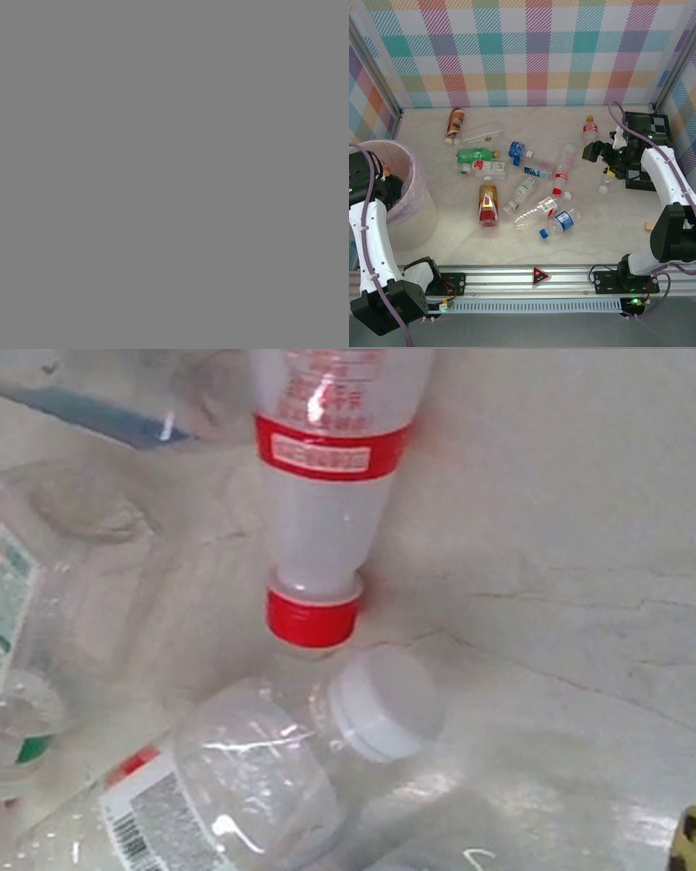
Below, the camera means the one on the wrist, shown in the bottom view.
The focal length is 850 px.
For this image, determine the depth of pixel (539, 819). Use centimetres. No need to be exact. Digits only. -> 28
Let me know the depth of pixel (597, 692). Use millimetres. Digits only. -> 256
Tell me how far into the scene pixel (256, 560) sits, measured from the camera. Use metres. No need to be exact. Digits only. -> 0.31
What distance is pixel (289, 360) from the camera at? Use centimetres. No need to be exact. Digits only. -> 22
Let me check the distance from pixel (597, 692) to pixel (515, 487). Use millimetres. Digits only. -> 63
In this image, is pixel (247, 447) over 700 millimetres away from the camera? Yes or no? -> No
